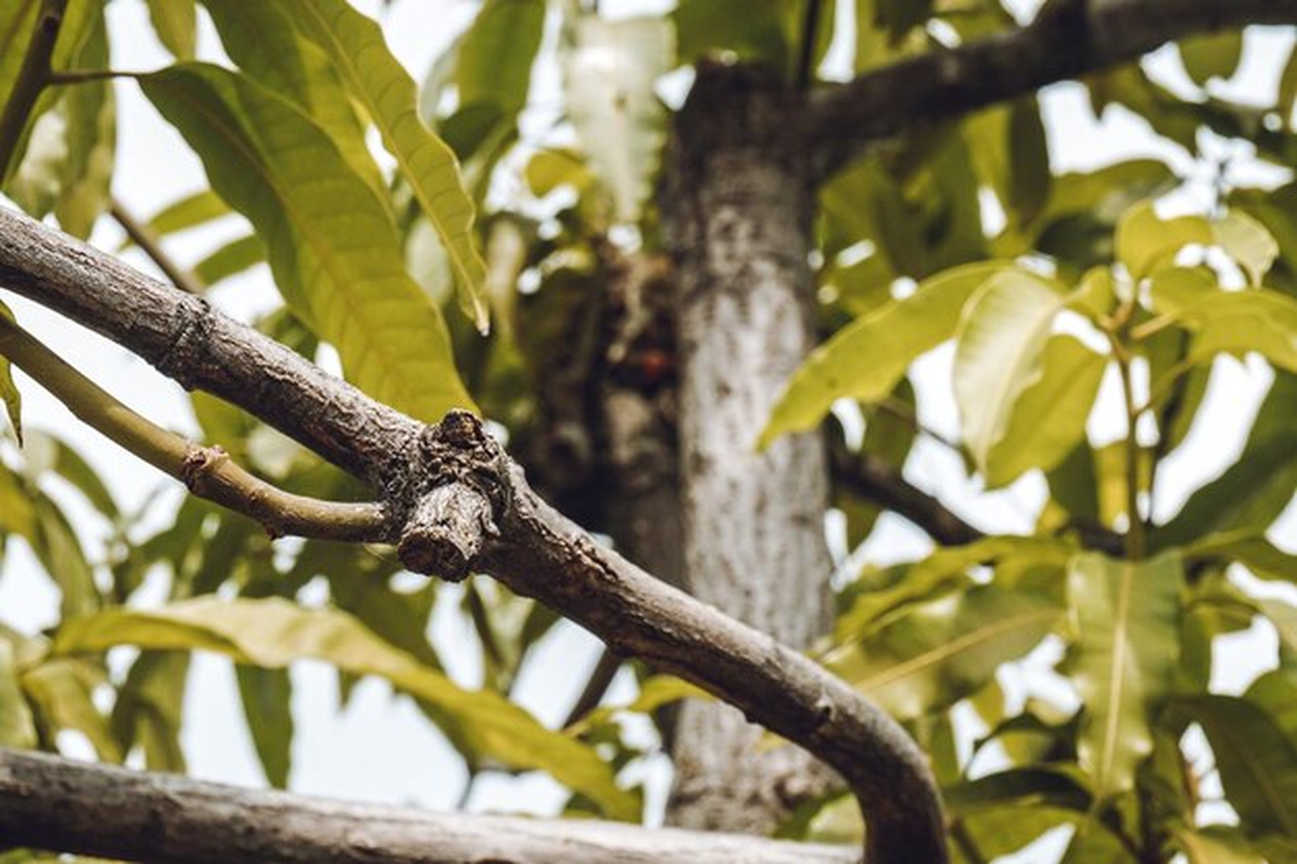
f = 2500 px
Q: From this vantage point, how far off is the branch knot?
A: The depth is 83.7 centimeters.
Q: Compute the depth of the point at [1186, 291] in camera coordinates.
A: Around 121.3 centimeters.
Q: So how far away from us is the point at [448, 477] in this picture?
A: Approximately 84.4 centimeters.
Q: At what distance from the camera does the point at [286, 187] appear?
A: About 109.5 centimeters from the camera.
Q: Give me the range from the camera to the point at [322, 628].
A: 122.7 centimeters.
